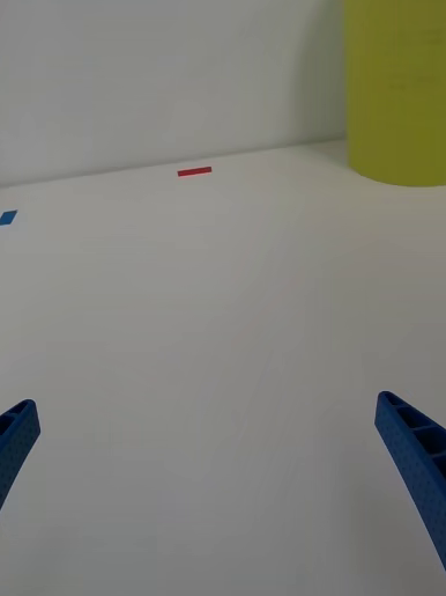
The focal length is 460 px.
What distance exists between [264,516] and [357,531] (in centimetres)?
4.6

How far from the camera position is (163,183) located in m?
0.60

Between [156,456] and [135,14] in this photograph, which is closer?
[156,456]

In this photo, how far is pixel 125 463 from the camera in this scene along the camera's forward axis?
275mm

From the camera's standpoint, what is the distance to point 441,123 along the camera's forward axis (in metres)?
0.46

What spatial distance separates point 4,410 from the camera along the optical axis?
0.32 meters

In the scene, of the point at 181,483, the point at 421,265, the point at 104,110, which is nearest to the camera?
the point at 181,483

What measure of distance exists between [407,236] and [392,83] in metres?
0.16

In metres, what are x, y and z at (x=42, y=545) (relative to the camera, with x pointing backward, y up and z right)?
(-0.239, -0.130, -0.095)

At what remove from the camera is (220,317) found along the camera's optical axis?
0.38 m

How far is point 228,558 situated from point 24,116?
0.59m

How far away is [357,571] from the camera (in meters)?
0.21

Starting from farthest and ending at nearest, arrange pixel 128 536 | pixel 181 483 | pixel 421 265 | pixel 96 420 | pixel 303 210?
pixel 303 210 > pixel 421 265 > pixel 96 420 > pixel 181 483 > pixel 128 536

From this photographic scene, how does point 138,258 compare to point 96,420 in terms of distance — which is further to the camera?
point 138,258

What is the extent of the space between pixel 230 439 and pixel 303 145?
1.604 feet

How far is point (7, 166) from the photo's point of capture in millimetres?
634

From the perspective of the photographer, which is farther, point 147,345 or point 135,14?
point 135,14

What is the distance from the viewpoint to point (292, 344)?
0.34m

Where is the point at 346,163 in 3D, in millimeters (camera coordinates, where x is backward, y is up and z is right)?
(-578, 172, 157)

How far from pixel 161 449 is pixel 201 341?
97mm

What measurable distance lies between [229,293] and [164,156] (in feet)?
1.07

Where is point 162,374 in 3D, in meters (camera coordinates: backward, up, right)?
(-0.333, -0.055, -0.044)

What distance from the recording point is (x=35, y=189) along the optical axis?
2.095 ft
